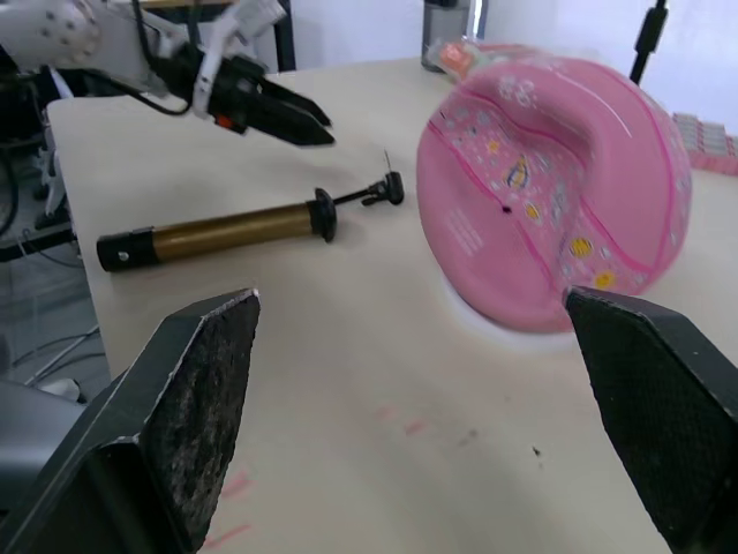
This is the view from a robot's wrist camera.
the spot at (654, 236) depth (from camera) - 22.7cm
the spot at (594, 98) camera distance - 23.9cm
camera distance the spot at (371, 254) minus the spot at (189, 485) - 31.4cm
